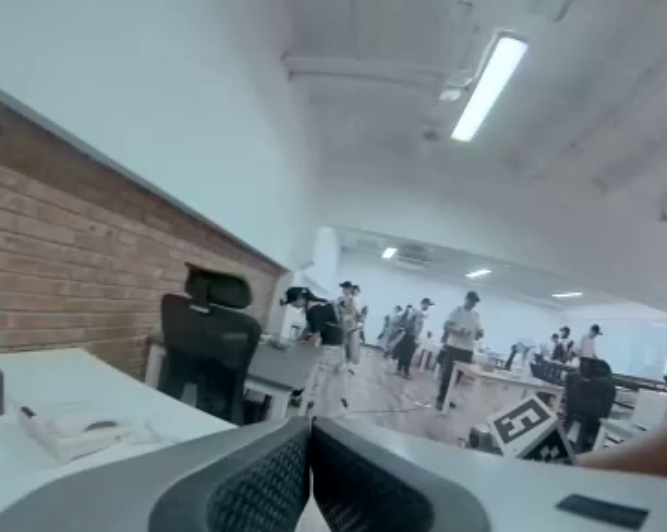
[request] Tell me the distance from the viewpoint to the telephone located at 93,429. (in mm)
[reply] 349 millimetres
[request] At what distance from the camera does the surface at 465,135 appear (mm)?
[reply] 2439 millimetres
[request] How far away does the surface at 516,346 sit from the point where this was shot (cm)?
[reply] 443.2 centimetres
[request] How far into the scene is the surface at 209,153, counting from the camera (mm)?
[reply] 1289 millimetres
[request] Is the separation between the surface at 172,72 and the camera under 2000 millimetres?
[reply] Yes
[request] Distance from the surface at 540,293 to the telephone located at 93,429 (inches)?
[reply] 228.0 inches
